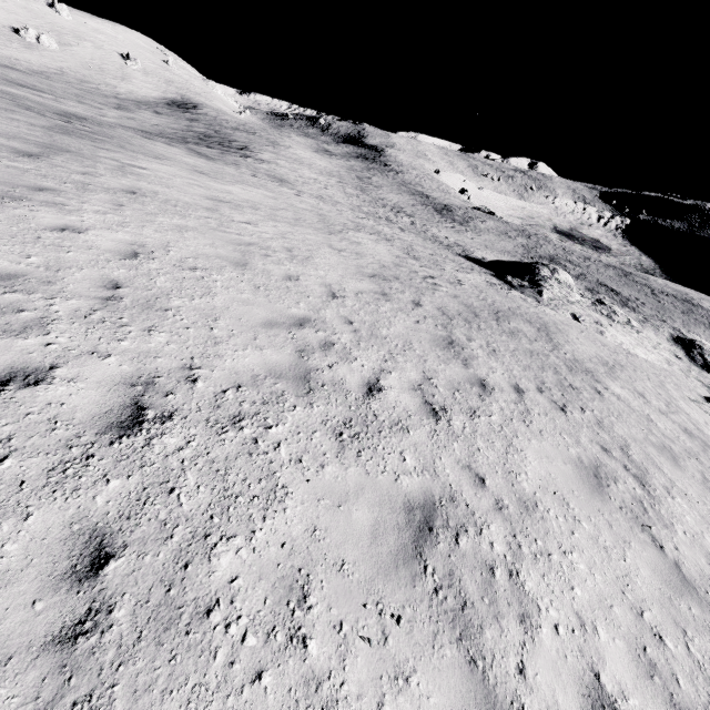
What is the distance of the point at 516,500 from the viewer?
470cm

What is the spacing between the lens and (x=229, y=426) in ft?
12.6

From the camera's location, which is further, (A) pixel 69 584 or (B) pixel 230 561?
(B) pixel 230 561

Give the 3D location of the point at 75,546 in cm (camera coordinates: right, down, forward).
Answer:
(-191, 131, 243)

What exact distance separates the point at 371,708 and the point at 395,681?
25 cm

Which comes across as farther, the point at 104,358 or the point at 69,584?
the point at 104,358

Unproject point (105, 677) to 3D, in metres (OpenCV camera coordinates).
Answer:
(-1.39, 1.80, 1.98)

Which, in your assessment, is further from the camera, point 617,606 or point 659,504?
point 659,504

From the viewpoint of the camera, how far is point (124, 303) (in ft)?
16.3

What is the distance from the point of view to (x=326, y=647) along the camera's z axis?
2510 mm

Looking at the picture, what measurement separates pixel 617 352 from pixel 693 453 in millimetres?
10771

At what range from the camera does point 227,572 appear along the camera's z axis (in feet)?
8.70

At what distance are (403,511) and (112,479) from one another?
273 centimetres

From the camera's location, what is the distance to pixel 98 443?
3109 mm

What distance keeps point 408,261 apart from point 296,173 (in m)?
32.7

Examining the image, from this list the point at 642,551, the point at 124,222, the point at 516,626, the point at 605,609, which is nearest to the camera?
the point at 516,626

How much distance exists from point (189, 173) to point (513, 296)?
1747 cm

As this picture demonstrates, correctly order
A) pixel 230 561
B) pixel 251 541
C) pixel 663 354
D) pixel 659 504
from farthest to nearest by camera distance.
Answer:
pixel 663 354
pixel 659 504
pixel 251 541
pixel 230 561

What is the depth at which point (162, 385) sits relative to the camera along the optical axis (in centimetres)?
397

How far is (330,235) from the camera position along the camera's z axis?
14.9 m

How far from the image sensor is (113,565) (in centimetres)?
242

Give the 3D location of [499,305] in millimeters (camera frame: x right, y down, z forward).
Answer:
(6614, -2255, 16219)

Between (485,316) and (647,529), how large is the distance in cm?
873
